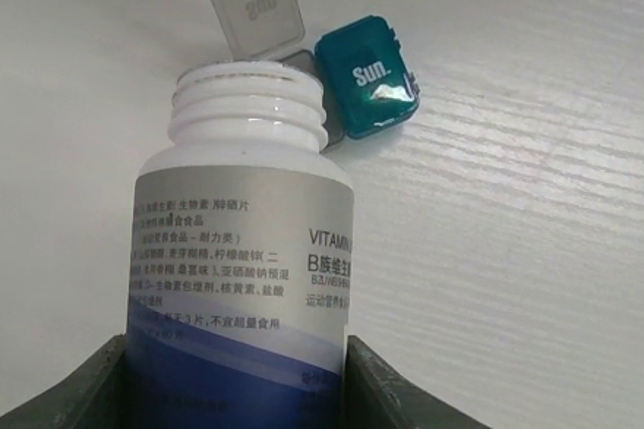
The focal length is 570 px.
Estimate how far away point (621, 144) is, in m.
0.220
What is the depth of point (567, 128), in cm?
22.2
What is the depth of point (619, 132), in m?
0.220
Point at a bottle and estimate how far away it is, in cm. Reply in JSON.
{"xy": [243, 211], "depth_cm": 11.0}
